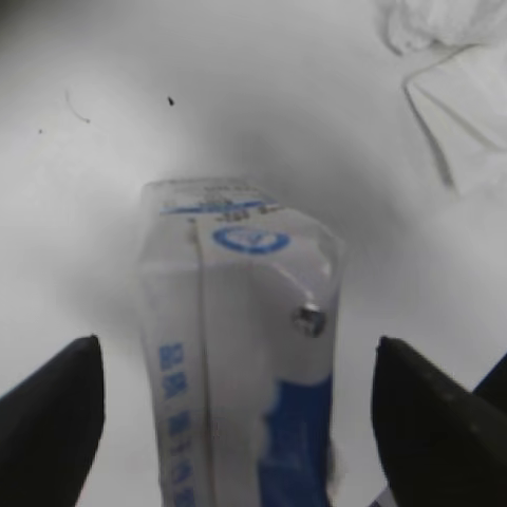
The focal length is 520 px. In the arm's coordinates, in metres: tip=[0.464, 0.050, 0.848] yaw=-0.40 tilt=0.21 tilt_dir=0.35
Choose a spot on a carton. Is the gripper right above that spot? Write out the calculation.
Carton: at (244, 317)
Spot straight below the gripper: (239, 378)
Gap right in the image ≈ -0.005 m
Gap up in the image ≈ 0.026 m
Image right, in the arm's axes = (cos(yaw), sin(yaw)) = (cos(-0.40), sin(-0.40)) = (0.921, -0.389)
Image up, in the arm's axes = (-sin(yaw), cos(yaw)) = (0.389, 0.921)
Move = gap right × image right + gap up × image up = -0.005 × (0.921, -0.389) + 0.026 × (0.389, 0.921) = (0.006, 0.026) m
Target = tip + move = (0.464, 0.050) + (0.006, 0.026) = (0.470, 0.076) m
Length of the move = √(0.006² + 0.026²) = 0.027 m
Lined up (within 0.02 m)? 0.027 ≥ 0.02, so no
